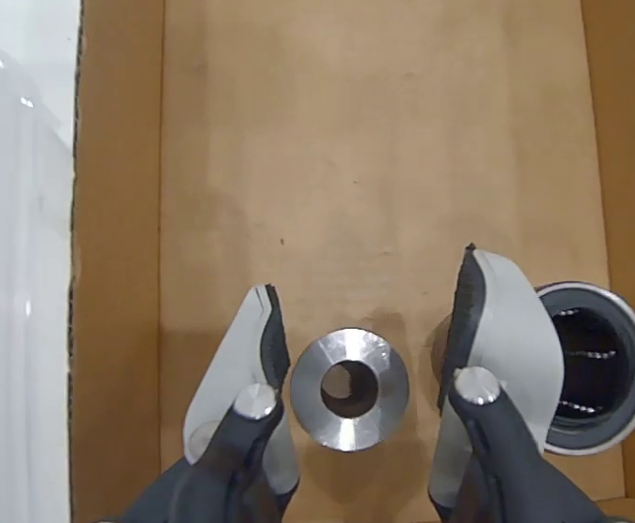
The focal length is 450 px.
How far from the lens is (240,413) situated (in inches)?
3.47

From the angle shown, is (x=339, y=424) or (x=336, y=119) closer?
(x=339, y=424)

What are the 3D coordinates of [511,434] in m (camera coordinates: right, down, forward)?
(0.034, 0.031, 0.074)

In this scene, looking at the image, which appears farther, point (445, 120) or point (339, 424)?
point (445, 120)

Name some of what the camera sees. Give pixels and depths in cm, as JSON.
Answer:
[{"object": "dark bore", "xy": [597, 370], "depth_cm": 12.9}]

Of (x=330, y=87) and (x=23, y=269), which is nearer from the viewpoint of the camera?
(x=23, y=269)

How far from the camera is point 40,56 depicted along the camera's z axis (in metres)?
0.216

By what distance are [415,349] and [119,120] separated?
0.140m

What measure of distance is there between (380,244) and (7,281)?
132 mm

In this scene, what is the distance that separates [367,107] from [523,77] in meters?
0.079

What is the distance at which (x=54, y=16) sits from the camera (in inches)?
8.62

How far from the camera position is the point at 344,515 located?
18.0 centimetres

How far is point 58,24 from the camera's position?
0.218m

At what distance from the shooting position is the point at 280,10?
8.40 inches

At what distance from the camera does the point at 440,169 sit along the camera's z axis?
20.1 centimetres

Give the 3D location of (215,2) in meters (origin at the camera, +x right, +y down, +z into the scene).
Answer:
(-0.047, -0.117, 0.214)

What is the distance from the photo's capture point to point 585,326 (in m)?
0.129
